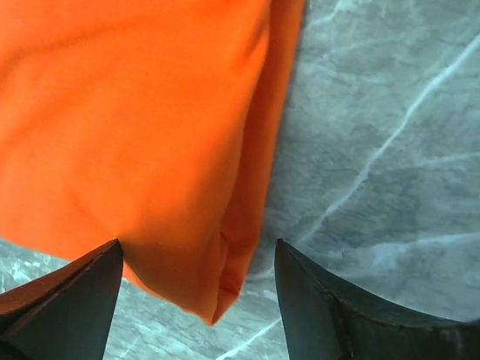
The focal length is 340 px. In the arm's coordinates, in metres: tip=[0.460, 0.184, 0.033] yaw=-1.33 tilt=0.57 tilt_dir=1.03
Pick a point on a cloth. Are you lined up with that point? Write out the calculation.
Cloth: pixel (89, 123)
Where the gripper would land: (196, 248)
Error right in the picture ≈ -0.054 m
Error up in the picture ≈ 0.049 m
Picture right, in the arm's axes = (cos(yaw), sin(yaw)) = (cos(-1.33), sin(-1.33)) = (0.238, -0.971)
Picture up, in the arm's axes = (-sin(yaw), cos(yaw)) = (0.971, 0.238)
Move = error right × picture right + error up × picture up = -0.054 × (0.238, -0.971) + 0.049 × (0.971, 0.238) = (0.035, 0.064) m
New position = tip + move = (0.460, 0.184) + (0.035, 0.064) = (0.495, 0.248) m
Length of the move = √(0.035² + 0.064²) = 0.073 m
Lined up (within 0.02 m)? 0.073 ≥ 0.02, so no
